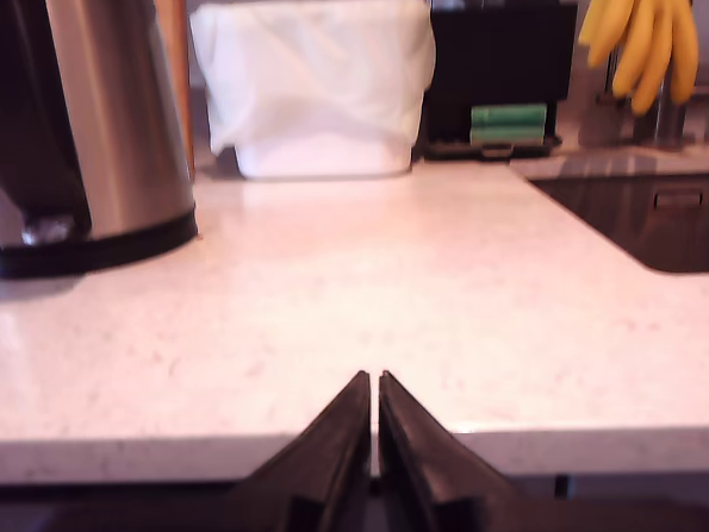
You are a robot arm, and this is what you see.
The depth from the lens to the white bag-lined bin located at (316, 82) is 577 mm.
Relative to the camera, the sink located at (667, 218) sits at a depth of 742 mm.
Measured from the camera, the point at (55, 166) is 293 mm away.
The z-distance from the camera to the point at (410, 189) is 552 mm.
